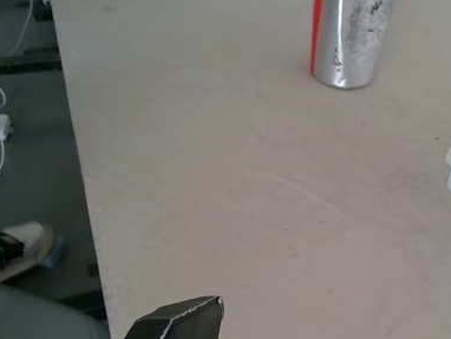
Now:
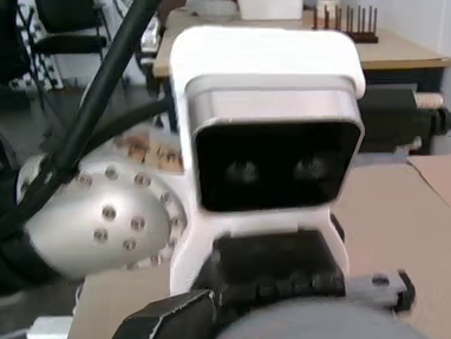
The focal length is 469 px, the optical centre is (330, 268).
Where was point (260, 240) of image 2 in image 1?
out of view
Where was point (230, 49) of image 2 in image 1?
out of view
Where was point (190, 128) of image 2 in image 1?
out of view
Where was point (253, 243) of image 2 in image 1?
out of view
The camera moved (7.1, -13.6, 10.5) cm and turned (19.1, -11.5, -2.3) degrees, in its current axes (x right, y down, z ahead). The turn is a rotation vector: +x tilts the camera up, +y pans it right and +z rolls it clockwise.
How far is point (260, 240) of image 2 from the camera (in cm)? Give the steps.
Match in image 1: out of view, so can't triangulate
Depth by eye ≈ 14.5 cm
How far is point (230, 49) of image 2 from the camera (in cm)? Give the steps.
Match in image 1: out of view, so can't triangulate
Depth by eye ≈ 11.1 cm
